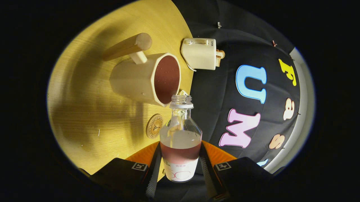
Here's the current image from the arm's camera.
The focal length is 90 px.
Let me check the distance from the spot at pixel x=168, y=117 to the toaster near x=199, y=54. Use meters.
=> 0.331
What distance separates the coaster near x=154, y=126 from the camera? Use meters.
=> 0.240
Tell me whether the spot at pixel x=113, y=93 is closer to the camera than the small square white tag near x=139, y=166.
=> No
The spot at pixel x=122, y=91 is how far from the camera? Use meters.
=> 0.103
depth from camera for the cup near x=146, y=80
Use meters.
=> 0.075
